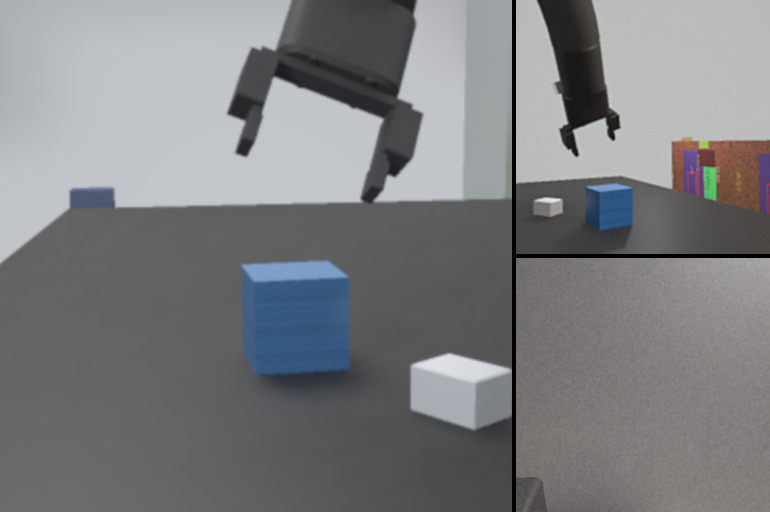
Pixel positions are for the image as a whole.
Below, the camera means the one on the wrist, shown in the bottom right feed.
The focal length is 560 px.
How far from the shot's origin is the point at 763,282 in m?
0.261

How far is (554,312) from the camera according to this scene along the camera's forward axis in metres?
0.230

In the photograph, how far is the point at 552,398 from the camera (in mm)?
224

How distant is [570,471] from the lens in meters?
0.221
